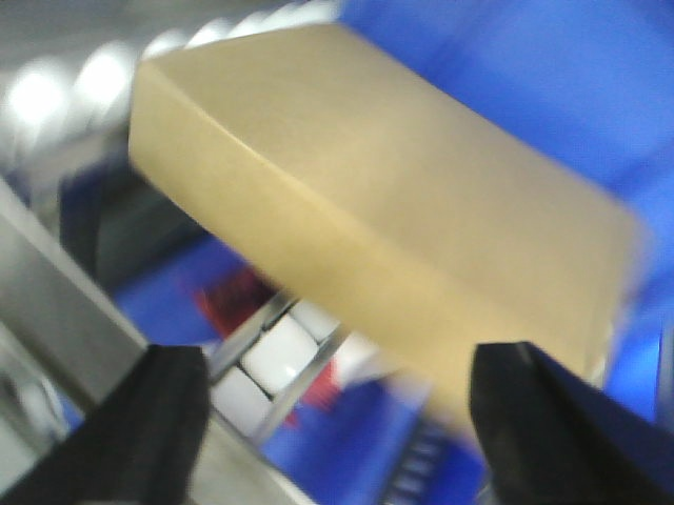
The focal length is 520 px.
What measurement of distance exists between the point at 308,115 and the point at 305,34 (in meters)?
0.096

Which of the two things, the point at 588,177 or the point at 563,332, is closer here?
the point at 563,332

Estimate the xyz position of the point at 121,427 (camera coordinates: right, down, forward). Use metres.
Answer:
(-0.033, 0.029, 0.080)

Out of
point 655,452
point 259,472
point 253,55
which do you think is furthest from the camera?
point 253,55

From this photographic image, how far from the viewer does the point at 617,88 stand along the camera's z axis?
0.332 m

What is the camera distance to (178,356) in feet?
0.334

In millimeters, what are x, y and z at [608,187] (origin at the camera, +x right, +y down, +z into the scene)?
(190, -33, 369)

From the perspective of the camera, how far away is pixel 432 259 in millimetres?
244

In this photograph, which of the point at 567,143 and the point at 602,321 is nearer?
the point at 602,321

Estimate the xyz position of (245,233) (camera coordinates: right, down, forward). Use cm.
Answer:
(-4.7, -0.1, 26.8)

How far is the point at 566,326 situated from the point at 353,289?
0.348 ft

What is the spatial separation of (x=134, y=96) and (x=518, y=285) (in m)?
0.221

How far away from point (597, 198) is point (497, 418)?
0.294 metres

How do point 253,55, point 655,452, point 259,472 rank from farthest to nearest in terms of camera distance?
point 253,55
point 259,472
point 655,452

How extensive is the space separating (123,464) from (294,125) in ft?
0.711

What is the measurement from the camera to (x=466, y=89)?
381 millimetres

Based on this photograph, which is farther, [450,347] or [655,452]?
[450,347]

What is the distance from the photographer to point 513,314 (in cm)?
24.7

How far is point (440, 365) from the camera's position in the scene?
251 millimetres

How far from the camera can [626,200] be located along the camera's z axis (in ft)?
1.199

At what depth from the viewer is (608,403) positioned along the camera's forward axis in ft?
0.278

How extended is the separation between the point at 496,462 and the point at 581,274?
224mm

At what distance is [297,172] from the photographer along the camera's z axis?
0.248 meters
